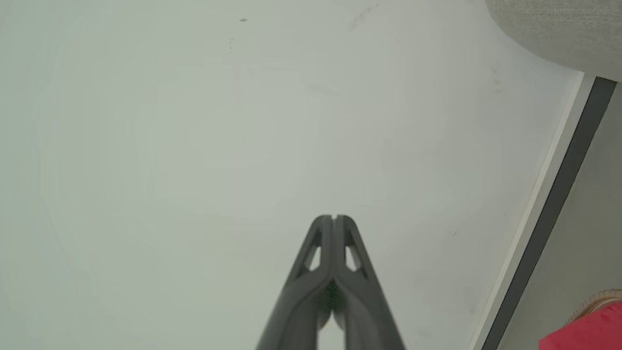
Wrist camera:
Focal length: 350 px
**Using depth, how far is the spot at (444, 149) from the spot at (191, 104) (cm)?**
Estimated: 41.5 centimetres.

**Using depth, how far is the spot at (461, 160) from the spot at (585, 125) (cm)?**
Estimated: 22.0 centimetres.

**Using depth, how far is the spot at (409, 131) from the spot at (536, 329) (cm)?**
Estimated: 50.8 centimetres.

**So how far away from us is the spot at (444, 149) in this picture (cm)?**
58.0 centimetres, roughly.

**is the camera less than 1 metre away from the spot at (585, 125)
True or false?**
True

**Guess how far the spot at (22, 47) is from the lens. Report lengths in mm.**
Roughly 511 millimetres.

